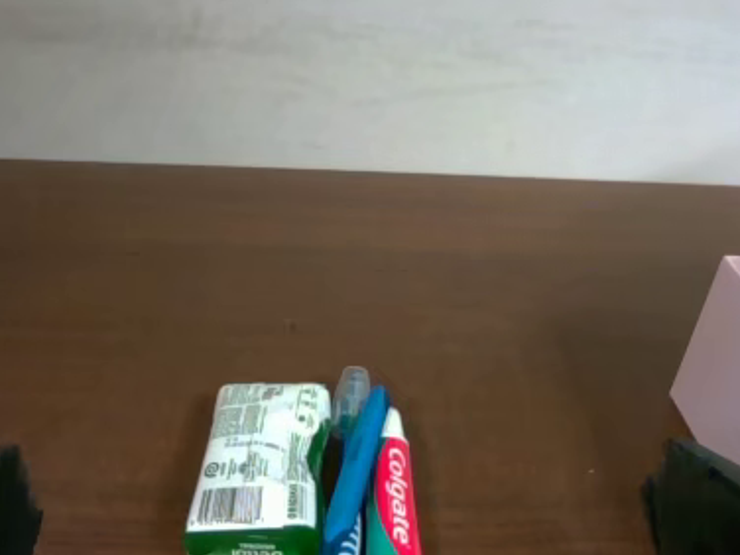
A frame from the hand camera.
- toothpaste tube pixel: (398,496)
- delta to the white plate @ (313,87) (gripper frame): Not in frame.
